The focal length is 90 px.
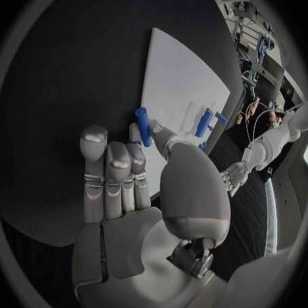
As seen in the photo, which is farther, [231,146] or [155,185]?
[231,146]

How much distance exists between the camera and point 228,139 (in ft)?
6.275

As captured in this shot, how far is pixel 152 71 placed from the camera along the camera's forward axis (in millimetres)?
91

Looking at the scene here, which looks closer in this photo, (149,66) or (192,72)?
(149,66)

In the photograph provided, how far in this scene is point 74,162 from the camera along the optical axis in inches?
3.73

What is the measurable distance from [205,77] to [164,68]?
0.116 meters

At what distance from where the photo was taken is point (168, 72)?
10.3 cm

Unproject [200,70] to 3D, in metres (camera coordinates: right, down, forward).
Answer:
(0.088, -0.125, 0.129)

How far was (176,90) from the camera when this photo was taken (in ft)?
0.423

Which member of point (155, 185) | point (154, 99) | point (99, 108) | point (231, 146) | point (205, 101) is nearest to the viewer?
point (99, 108)

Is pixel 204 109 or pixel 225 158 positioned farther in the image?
pixel 225 158

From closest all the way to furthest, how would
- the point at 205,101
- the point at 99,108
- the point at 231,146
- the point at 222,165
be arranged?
the point at 99,108 < the point at 205,101 < the point at 222,165 < the point at 231,146

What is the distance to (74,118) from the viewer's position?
0.071 m

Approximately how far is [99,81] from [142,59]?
5.0 centimetres

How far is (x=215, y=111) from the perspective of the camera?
261 millimetres

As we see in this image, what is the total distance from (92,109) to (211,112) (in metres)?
0.223

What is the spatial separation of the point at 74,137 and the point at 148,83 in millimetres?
102

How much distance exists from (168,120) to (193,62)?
0.094m

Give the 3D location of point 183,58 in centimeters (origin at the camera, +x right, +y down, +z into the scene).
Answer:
(4.3, -11.1, 9.9)

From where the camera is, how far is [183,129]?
20.2 cm

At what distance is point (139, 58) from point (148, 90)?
0.034 meters

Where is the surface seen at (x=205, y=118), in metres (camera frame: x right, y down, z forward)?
(0.118, -0.064, 0.183)

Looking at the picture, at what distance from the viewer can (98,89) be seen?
72 mm
